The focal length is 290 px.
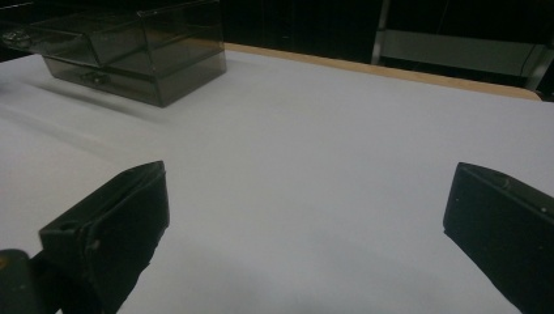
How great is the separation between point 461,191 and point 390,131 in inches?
9.06

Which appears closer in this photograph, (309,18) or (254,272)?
(254,272)

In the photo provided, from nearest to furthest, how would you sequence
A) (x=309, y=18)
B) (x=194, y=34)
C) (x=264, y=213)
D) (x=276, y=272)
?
(x=276, y=272) → (x=264, y=213) → (x=194, y=34) → (x=309, y=18)

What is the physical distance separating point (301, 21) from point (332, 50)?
0.299m

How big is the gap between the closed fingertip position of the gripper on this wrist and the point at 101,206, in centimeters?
6.9

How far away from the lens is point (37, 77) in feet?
1.399

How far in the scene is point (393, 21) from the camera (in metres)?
1.708

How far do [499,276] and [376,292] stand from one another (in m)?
0.103

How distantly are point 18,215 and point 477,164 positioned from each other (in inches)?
14.92

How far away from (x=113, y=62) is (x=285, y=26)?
1.677 metres

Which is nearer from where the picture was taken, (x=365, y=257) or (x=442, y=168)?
(x=365, y=257)

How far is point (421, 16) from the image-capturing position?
5.348 ft

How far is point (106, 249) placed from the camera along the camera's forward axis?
0.060 metres

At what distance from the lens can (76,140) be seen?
0.956ft

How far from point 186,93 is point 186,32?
0.246 feet

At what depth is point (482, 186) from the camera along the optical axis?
7.5cm

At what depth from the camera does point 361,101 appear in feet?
1.163

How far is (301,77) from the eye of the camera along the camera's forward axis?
0.417 meters

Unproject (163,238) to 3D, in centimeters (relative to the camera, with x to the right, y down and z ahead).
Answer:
(-7.7, 5.6, 19.4)

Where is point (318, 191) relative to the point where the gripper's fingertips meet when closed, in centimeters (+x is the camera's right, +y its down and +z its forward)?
(2.5, 2.2, 11.7)

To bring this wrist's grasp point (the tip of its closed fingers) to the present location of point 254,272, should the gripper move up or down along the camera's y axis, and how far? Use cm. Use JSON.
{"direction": "down", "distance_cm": 6.5}

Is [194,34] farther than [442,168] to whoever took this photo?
Yes

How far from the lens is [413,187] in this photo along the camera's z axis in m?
0.231

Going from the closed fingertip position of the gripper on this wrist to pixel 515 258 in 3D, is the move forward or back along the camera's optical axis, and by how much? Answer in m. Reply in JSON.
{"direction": "back", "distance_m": 0.045}

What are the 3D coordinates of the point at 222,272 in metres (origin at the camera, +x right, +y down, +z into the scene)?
(-0.033, 0.071, 0.174)

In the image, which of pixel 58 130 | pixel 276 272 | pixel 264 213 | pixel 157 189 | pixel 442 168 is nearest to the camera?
pixel 157 189

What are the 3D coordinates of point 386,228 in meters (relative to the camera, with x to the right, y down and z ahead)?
(0.077, 0.050, 0.199)
